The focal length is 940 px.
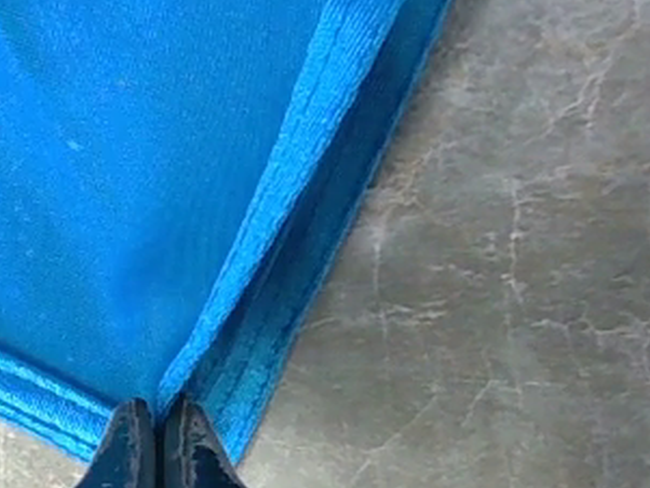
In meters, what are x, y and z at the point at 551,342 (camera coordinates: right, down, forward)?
(0.033, 0.015, 0.145)

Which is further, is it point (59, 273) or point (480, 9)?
point (59, 273)

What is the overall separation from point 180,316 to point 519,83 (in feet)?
0.215

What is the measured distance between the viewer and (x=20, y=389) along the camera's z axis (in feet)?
0.565

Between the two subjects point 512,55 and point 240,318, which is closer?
point 512,55

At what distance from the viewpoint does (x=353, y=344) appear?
0.154 m

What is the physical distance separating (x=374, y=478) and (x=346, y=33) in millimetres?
74

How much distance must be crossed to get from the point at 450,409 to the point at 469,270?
0.078 feet

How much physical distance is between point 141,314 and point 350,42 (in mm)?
59

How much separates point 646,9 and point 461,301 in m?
0.047

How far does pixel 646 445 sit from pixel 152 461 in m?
0.076

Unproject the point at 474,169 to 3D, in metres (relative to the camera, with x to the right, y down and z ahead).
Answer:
(0.021, -0.010, 0.140)

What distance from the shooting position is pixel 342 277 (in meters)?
0.151

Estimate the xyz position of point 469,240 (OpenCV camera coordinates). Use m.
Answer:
(0.021, 0.000, 0.144)

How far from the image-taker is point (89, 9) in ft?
0.477

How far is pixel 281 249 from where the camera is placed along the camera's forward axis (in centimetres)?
15.0

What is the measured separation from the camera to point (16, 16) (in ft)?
0.489

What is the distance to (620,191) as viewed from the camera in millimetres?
136

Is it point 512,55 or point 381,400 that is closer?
point 512,55

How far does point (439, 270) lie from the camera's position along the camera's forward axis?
5.76 inches

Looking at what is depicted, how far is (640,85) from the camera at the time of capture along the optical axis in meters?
0.131
